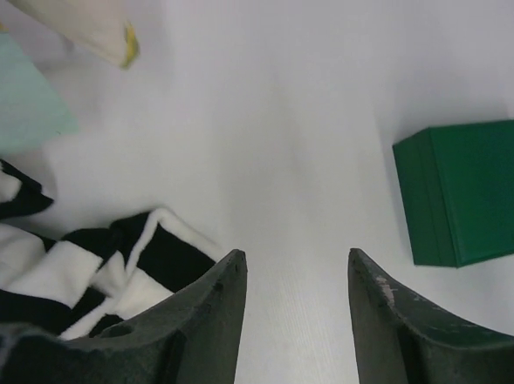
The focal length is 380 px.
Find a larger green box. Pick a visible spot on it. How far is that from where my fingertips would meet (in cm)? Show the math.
Where the fingertips would meet: at (295, 257), depth ≈ 14.9 cm
Larger green box: at (491, 189), depth ≈ 46.0 cm
Forward = object depth - fingertip depth = 46.0 - 14.9 = 31.1 cm
Right of the fingertips ≈ 23.6 cm
Down from the fingertips ≈ -4.4 cm
Distance = √(forward² + right² + down²) = √(31.1² + 23.6² + (-4.4)²) = 39.3 cm
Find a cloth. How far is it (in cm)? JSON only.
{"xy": [75, 283], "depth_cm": 32.7}
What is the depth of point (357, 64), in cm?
52.6
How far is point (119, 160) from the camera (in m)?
0.420
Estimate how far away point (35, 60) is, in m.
0.404
